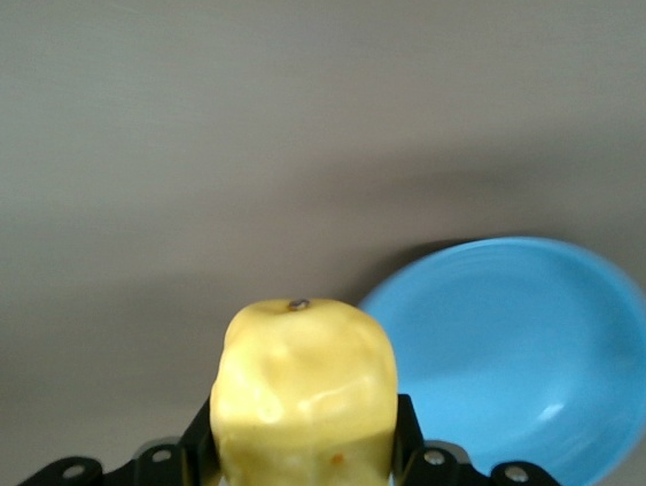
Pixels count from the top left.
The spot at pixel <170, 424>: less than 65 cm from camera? yes
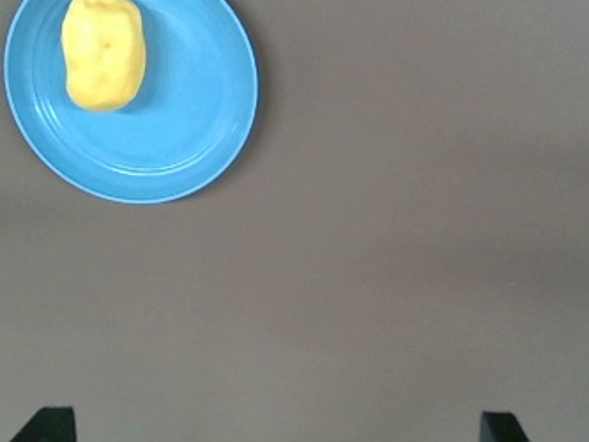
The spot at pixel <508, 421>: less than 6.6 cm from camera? no
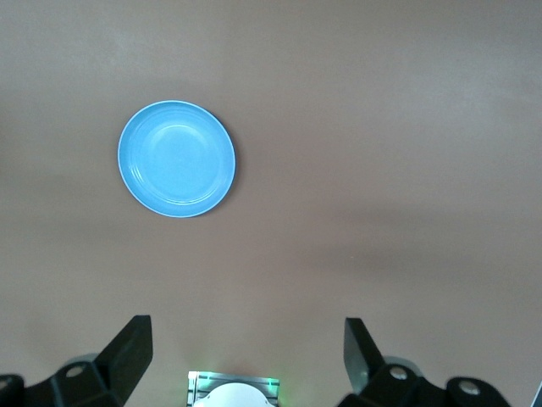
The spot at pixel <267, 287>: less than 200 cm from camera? yes
